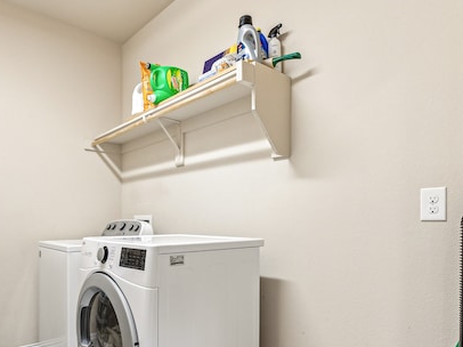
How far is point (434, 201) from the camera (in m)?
1.234
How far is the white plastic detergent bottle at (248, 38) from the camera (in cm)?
163.0
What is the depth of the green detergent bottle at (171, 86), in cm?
207.4
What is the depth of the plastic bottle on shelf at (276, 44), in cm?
169.2
